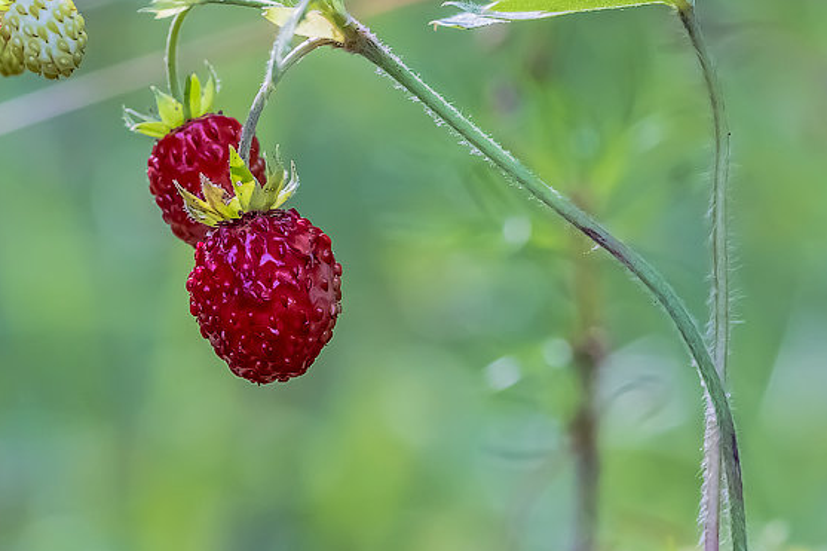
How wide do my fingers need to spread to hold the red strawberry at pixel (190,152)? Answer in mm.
That'd be about 12 millimeters.
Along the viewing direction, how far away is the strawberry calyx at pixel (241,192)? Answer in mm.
Depth: 165 millimeters.
